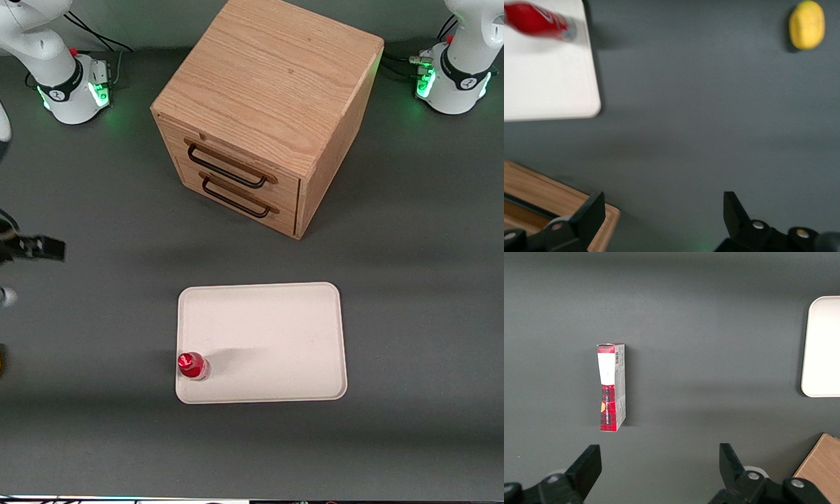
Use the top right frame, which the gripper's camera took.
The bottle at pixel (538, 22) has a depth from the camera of 31.7 cm.
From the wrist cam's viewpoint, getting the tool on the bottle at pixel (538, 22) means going up.
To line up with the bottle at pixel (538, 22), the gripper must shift left.
